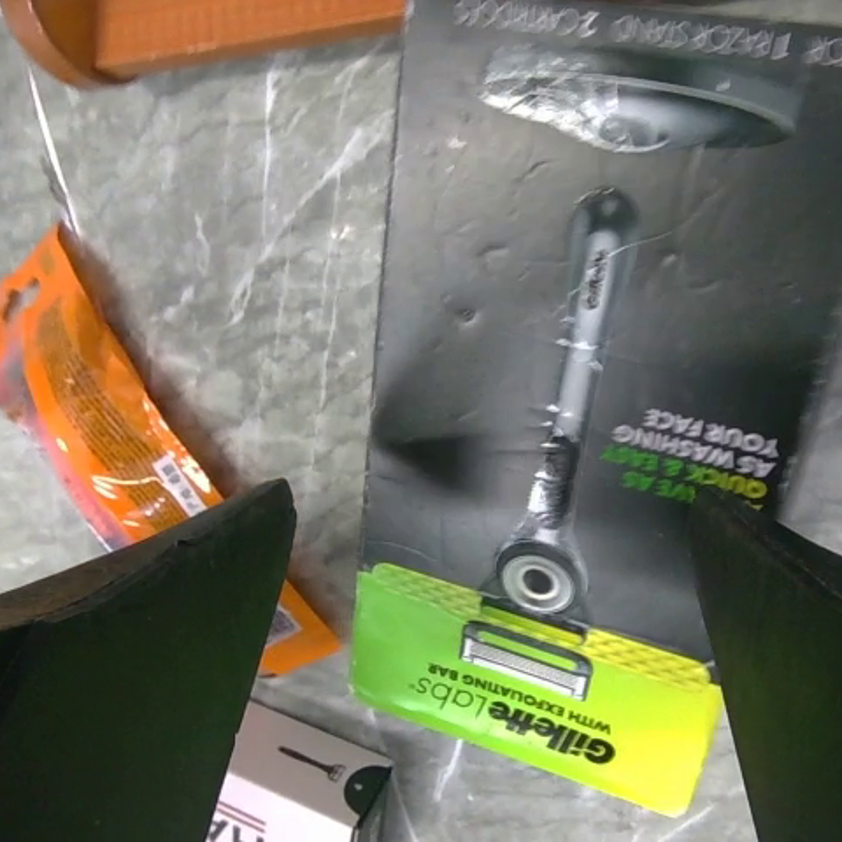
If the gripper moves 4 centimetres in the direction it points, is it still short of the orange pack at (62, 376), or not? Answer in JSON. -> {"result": true}
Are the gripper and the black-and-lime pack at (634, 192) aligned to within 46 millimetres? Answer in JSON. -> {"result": false}
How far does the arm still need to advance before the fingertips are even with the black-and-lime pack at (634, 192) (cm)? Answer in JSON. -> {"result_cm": 3.9}
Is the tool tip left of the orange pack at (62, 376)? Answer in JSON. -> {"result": false}
